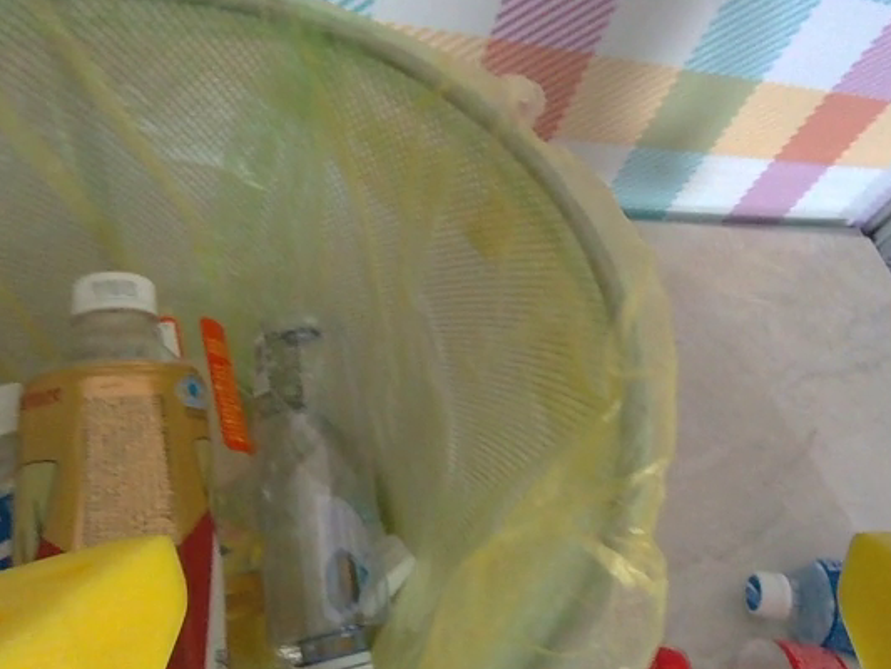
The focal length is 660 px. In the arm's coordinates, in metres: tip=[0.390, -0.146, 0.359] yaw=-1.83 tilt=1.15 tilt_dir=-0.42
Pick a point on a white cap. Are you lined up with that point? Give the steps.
White cap: at (114, 293)
Where the gripper would land, going straight down: (399, 667)
Offset right in the image ≈ -0.115 m
Offset up in the image ≈ 0.146 m
Image right, in the arm's axes = (cos(yaw), sin(yaw)) = (cos(-1.83), sin(-1.83)) = (-0.256, -0.967)
Image up, in the arm's axes = (-sin(yaw), cos(yaw)) = (0.967, -0.256)
Move = offset right · image right + offset up · image up = -0.115 · (-0.256, -0.967) + 0.146 · (0.967, -0.256) = (0.171, 0.074) m
Goal = tip + move = (0.390, -0.146) + (0.171, 0.074) = (0.561, -0.072) m
Length of the move = √(0.171² + 0.074²) = 0.186 m
Lined up (within 0.02 m)? 0.186 ≥ 0.02, so no
